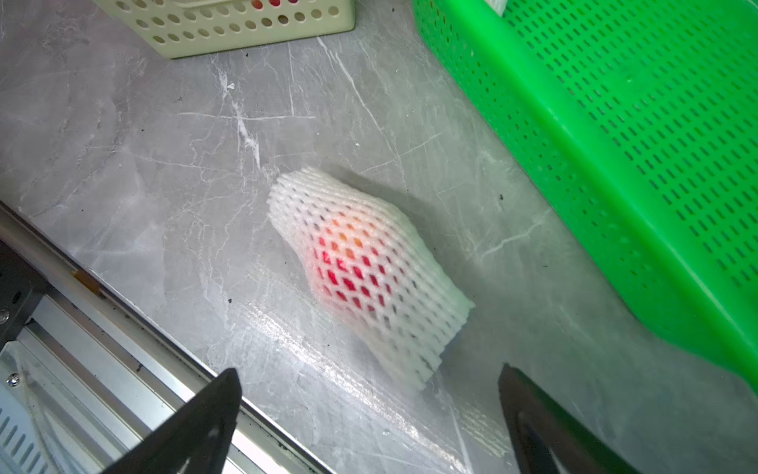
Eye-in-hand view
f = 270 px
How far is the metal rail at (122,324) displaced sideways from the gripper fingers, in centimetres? 21.2 centimetres left
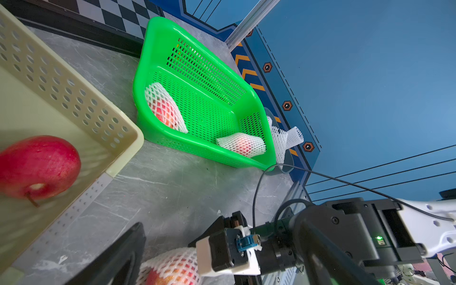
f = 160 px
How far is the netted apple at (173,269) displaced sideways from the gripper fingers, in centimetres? 6.0 centimetres left
